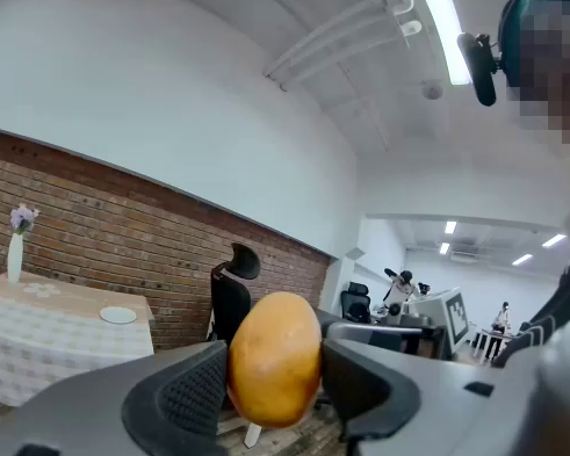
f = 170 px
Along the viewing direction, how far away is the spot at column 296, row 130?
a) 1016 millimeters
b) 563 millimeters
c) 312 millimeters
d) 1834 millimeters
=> d) 1834 millimeters
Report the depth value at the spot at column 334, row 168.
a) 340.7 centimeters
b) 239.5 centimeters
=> b) 239.5 centimeters
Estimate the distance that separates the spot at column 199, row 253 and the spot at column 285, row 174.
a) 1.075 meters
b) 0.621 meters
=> a) 1.075 meters
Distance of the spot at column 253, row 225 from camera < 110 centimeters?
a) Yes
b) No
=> b) No
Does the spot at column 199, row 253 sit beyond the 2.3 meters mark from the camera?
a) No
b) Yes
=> a) No
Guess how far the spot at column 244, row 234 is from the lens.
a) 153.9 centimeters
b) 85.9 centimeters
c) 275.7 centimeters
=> a) 153.9 centimeters
